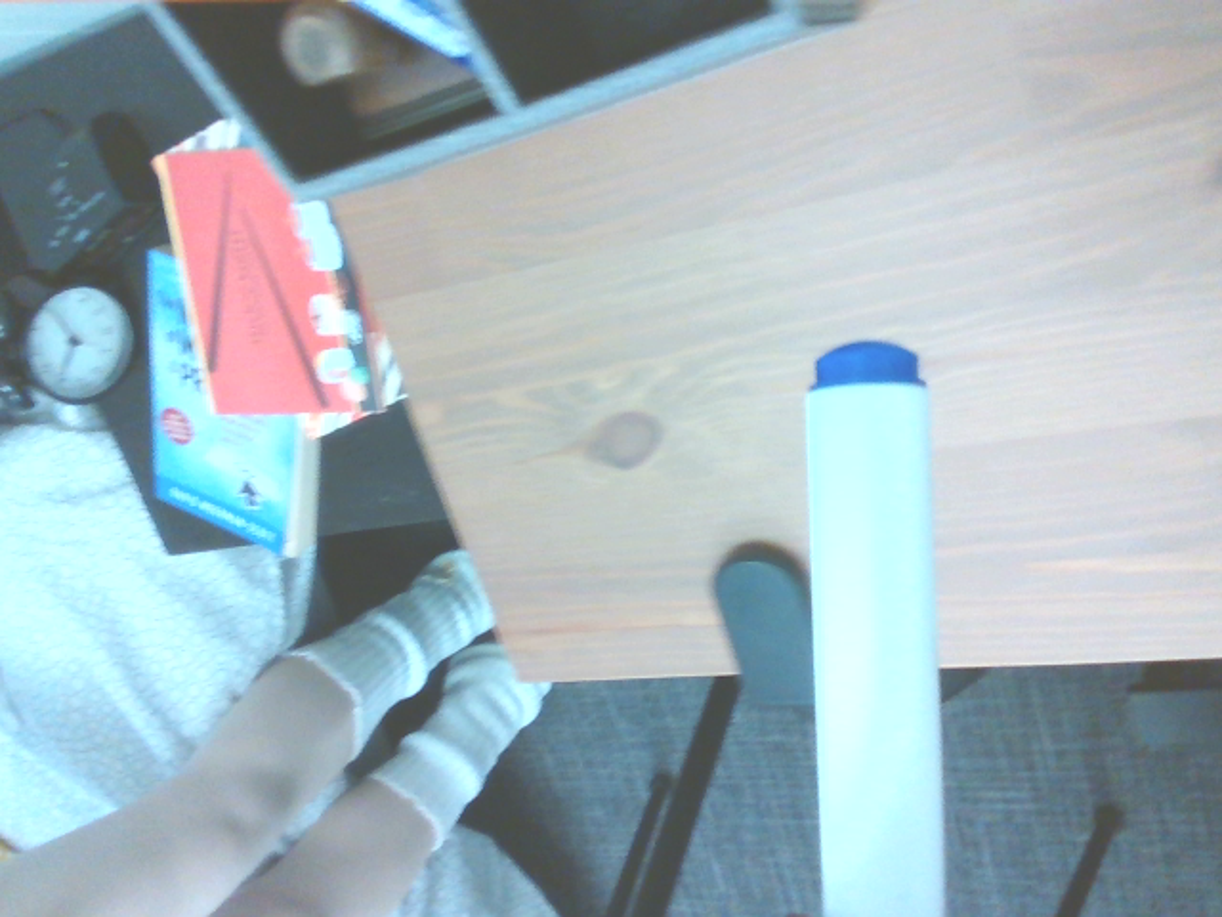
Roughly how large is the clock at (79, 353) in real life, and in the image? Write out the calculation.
True size: about 8.3 cm
Edge pixels: (79, 287), (79, 402)
Size in the image = 402 - 287 = 115 px
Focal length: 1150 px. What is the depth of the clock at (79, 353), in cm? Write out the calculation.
Distance = focal length * true size / size in the image = 1150 * 8.3 / 115 = 83.0 cm
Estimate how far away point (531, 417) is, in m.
0.441
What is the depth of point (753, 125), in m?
0.371
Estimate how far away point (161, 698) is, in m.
1.026
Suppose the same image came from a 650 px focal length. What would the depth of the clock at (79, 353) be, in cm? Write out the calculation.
Distance = focal length * true size / size in the image = 650 * 8.3 / 115 = 46.9 cm
